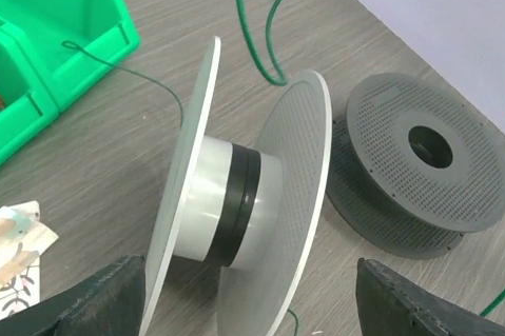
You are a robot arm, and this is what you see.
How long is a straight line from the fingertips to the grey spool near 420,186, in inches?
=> 12.9 inches
